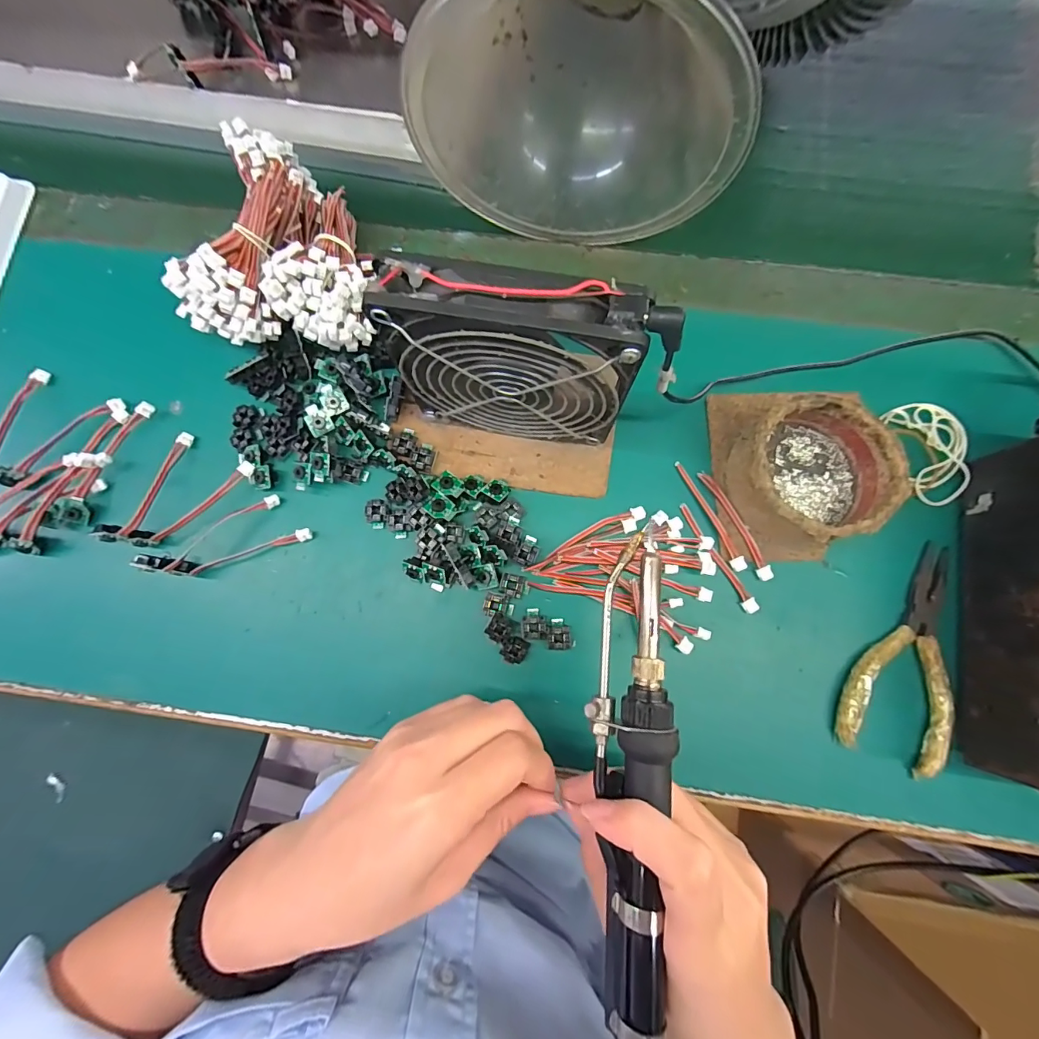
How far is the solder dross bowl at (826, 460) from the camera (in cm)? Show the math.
Edge pixels: (719, 479), (911, 479)
True size across the view: about 11.3 cm
Apparent size = 911 - 719 = 192 px
Focal length: about 460 px
Depth = focal length * true size / apparent size = 460 * 11.3 / 192 = 27.1 cm
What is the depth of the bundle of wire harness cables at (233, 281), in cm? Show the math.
Edge pixels: (276, 137), (206, 333)
True size across the view: about 13.5 cm
Apparent size = sqrt((276 - 206)^2 + (333 - 137)^2) = 208 px
Depth = focal length * true size / apparent size = 460 * 13.5 / 208 = 29.9 cm
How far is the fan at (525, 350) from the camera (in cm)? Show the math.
Edge pixels: (363, 310), (647, 352)
True size across the view: about 15.0 cm
Apparent size = sqrt((647 - 363)^2 + (352 - 310)^2) = 287 px
Depth = focal length * true size / apparent size = 460 * 15.0 / 287 = 24.0 cm
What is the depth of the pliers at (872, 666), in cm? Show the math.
Edge pixels: (933, 544), (917, 778)
True size across the view: about 13.7 cm
Apparent size = sqrt((933 - 917)^2 + (778 - 544)^2) = 235 px
Depth = focal length * true size / apparent size = 460 * 13.7 / 235 = 26.8 cm
